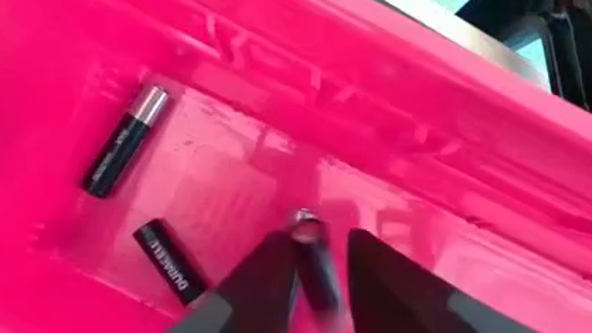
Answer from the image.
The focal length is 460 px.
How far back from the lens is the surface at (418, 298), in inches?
about 2.8 in

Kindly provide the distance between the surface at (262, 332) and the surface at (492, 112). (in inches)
about 1.9 in

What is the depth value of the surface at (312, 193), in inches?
about 5.9 in

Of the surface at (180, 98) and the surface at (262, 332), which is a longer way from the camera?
the surface at (180, 98)

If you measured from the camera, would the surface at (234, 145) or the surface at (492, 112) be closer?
the surface at (492, 112)

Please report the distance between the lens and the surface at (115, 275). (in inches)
about 5.7 in

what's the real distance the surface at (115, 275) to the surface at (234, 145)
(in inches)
about 2.3 in

